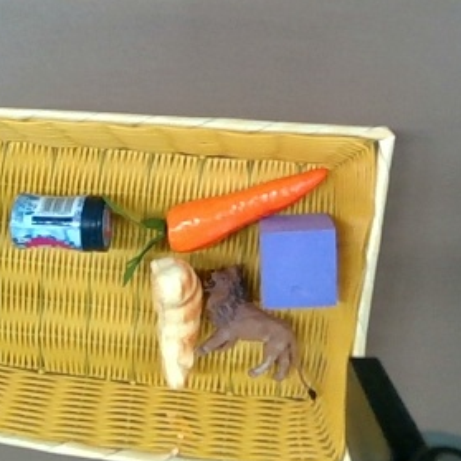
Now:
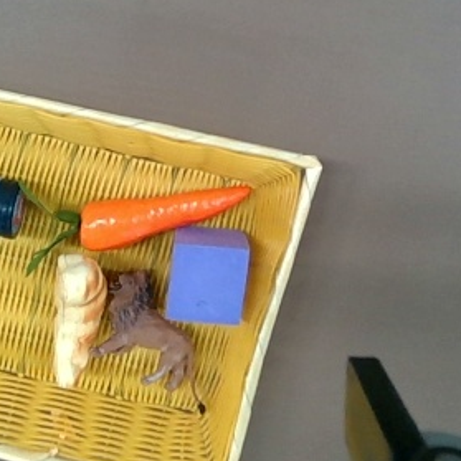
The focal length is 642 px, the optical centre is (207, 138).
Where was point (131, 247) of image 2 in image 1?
[219, 244]
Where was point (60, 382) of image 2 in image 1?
[170, 384]
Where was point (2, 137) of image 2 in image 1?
[81, 157]
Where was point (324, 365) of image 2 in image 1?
[430, 339]
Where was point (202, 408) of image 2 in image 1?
[313, 394]
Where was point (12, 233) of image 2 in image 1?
[104, 247]
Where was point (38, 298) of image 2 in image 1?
[138, 306]
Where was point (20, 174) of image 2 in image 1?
[103, 189]
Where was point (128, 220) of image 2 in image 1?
[211, 218]
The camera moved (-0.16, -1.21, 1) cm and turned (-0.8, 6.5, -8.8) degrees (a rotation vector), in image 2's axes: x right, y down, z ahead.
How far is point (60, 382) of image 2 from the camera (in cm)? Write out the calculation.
In image 1: (170, 384)
Lens distortion: small
Without the rotation = (170, 384) rotated by (0.8, -6.5, 8.8) degrees = (60, 363)
Shift in y = 363 - 382 = -19 px
Pixels from centre = 363 - 138 = 225 px
Depth = (focal length * move down - pixels from centre * move ahead) / shift = (642 * (-1.21) - 225 * 1) / (-19) = (-776.82 - 225) / (-19) = -1001.82 / (-19) = 52.7 cm
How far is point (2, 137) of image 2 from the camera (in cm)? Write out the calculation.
In image 1: (81, 157)
Lens distortion: small
Without the rotation = (81, 157) rotated by (0.8, -6.5, 8.8) degrees = (3, 123)
Shift in y = 123 - 137 = -14 px
Pixels from centre = 123 - 138 = -15 px
Depth = (focal length * move down - pixels from centre * move ahead) / shift = (642 * (-1.21) - (-15) * 1) / (-14) = (-776.82 - (-15)) / (-14) = -761.82 / (-14) = 54.4 cm
